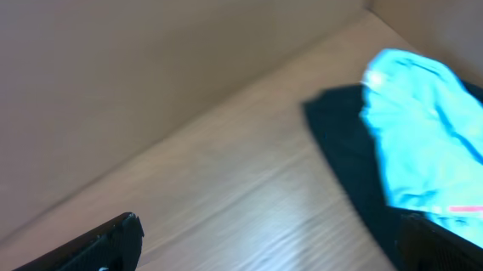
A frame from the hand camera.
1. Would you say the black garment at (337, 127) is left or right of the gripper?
Right.
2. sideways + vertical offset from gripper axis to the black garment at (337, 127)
4.2 inches to the right, 4.5 inches down.
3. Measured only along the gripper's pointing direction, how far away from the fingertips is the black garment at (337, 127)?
Roughly 13.1 inches.
